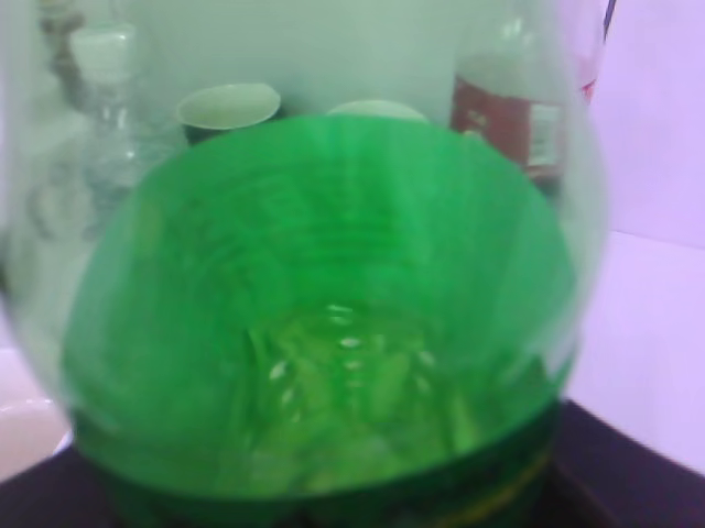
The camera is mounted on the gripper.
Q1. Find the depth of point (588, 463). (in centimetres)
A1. About 6.6 centimetres

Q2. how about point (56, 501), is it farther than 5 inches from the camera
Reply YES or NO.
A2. NO

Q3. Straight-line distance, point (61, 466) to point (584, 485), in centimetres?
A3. About 6.3 centimetres

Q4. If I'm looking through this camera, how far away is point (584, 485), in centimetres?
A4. About 6.1 centimetres

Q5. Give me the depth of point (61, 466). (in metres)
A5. About 0.068 metres

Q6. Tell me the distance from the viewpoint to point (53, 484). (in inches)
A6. About 2.5 inches

